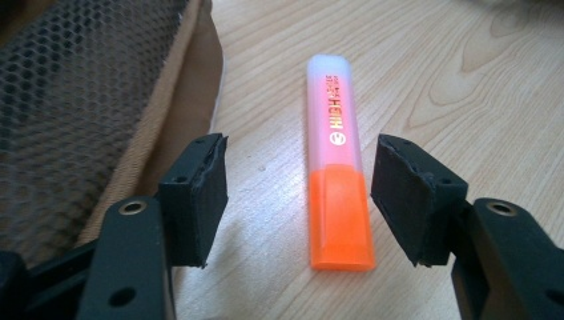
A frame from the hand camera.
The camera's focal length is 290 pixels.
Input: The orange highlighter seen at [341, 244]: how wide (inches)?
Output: Approx. 0.9 inches.
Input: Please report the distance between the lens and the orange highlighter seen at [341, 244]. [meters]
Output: Approx. 0.109 meters.
